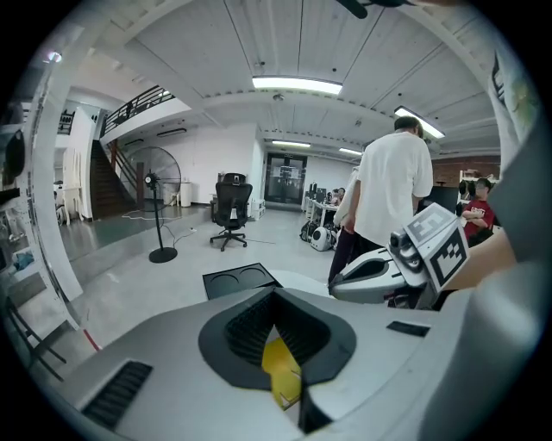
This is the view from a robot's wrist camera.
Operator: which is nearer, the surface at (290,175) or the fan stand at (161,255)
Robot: The nearer one is the fan stand at (161,255).
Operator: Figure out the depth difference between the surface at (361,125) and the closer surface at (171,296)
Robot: It's 1.52 metres deeper.
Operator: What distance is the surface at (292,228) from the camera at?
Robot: Depth: 3.47 metres.
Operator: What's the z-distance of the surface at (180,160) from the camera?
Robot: Approximately 3.44 metres.
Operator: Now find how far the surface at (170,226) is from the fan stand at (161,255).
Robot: My estimate is 0.78 metres.
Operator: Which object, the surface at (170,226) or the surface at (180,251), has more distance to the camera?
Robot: My answer is the surface at (170,226).
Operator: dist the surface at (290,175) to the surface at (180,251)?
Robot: It's about 4.46 metres.
